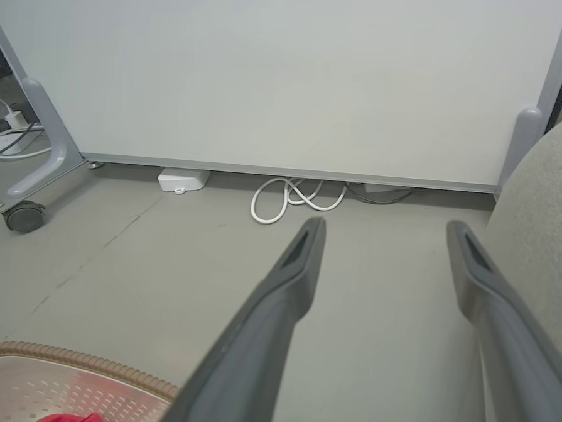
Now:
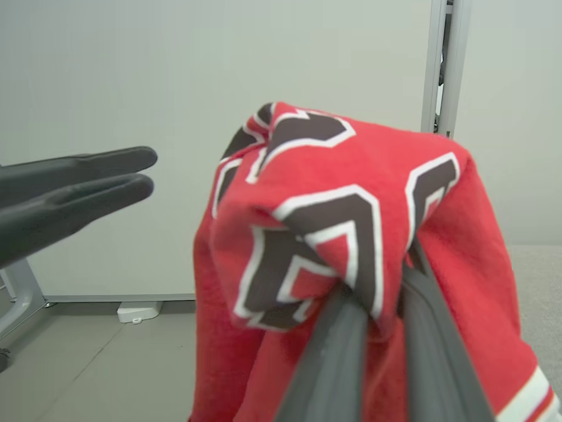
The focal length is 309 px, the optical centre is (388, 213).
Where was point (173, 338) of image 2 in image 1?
[214, 214]
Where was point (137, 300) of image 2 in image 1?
[180, 167]
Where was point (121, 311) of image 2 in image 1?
[162, 178]
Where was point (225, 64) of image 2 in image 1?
out of view
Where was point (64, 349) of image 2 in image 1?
[102, 212]
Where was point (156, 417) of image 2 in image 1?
[186, 301]
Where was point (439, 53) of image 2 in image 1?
out of view
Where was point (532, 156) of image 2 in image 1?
out of view
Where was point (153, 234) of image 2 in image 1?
[183, 78]
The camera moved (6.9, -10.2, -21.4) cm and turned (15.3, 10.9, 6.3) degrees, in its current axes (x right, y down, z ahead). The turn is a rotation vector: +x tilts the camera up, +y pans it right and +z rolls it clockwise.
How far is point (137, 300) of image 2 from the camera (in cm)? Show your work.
In image 1: (180, 167)
Lens distortion: small
Corrected for the turn = (180, 167) rotated by (-15.3, -10.9, -6.3) degrees = (79, 280)
Disparity in x = 79 - 137 = -58 px
Pixels from centre = 79 - 388 = -309 px
Depth = (focal length × move right - pixels from centre × move ahead) / disparity = (309 × 6.9 - (-309) × (-21.4)) / (-58) = (2132.1 - 6612.6) / (-58) = -4480.5 / (-58) = 77.2 cm
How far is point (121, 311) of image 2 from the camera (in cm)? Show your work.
In image 1: (162, 178)
Lens distortion: too large to triangulate
Estimated depth ≈ 77.9 cm
